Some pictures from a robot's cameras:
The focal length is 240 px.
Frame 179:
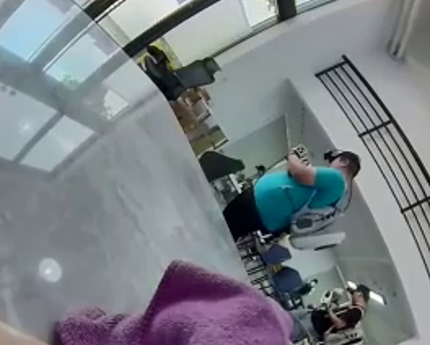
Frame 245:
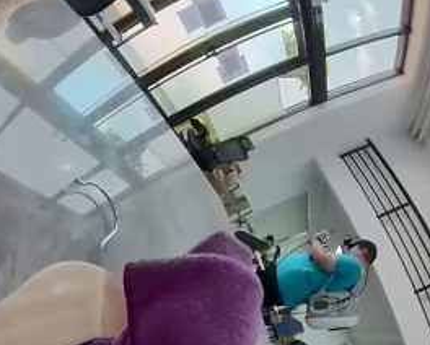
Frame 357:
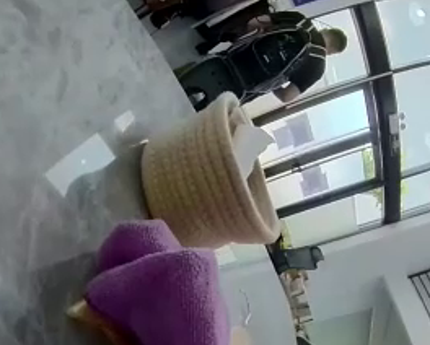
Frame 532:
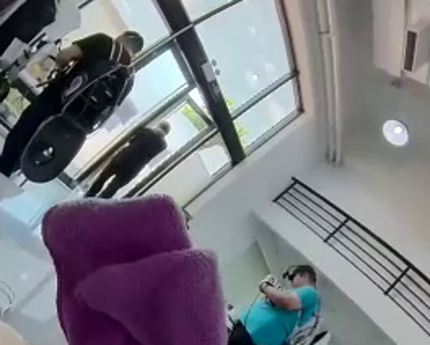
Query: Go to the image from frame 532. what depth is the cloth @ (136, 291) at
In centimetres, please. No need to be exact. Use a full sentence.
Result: From where the picture was taken, the cloth @ (136, 291) is about 8 cm away.
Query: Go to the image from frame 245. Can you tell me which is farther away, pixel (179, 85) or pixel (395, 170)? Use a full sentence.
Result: Given pixel (179, 85) and pixel (395, 170), the farther one from the lens is pixel (395, 170).
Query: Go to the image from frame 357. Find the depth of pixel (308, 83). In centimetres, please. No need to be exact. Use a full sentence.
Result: The camera is separated from pixel (308, 83) by 158 cm.
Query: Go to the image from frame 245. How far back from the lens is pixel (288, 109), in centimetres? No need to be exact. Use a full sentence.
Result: The camera is separated from pixel (288, 109) by 460 cm.
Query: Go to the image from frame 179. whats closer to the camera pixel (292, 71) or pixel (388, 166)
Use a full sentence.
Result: Looking at pixel (292, 71) and pixel (388, 166), what sits nearer the lens is pixel (388, 166).
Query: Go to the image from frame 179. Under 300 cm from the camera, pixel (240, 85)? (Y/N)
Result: N
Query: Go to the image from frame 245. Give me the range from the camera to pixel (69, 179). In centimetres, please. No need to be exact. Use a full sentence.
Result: From the lens, pixel (69, 179) is about 18 cm away.
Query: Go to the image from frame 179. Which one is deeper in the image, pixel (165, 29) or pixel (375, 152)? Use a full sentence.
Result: Looking at pixel (375, 152) and pixel (165, 29), the one further back is pixel (375, 152).
